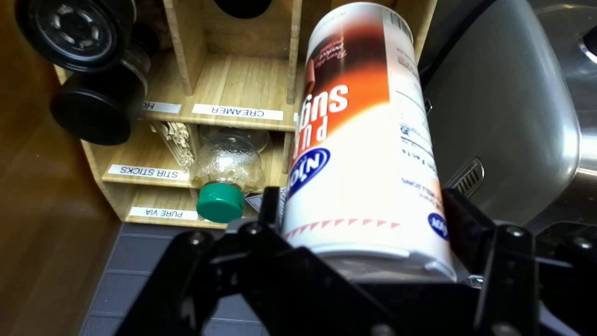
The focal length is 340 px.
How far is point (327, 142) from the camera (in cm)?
16.1
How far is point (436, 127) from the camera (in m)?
0.344
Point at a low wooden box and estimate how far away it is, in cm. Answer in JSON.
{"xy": [187, 115], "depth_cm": 31.4}
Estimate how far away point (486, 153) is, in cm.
27.4
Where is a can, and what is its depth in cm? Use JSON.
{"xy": [359, 126], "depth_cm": 16.1}
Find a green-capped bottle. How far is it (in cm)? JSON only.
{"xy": [220, 202], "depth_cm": 28.6}
